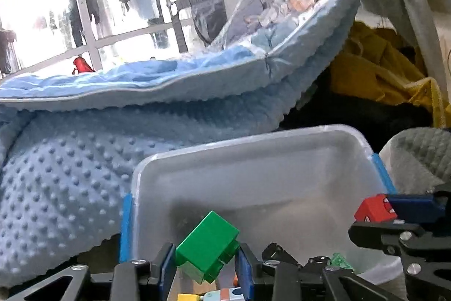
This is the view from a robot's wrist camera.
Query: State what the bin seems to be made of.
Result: Translucent plastic
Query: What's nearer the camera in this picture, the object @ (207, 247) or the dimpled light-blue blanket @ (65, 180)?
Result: The object @ (207, 247).
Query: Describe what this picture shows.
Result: Black robotic grippers are at work around a translucent bin, one with a green block and another with a red piece, with a dimpled light-blue blanket and other fabrics behind.
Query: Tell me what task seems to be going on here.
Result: Robotic grippers seem to be moving toy blocks into or out of a bin.
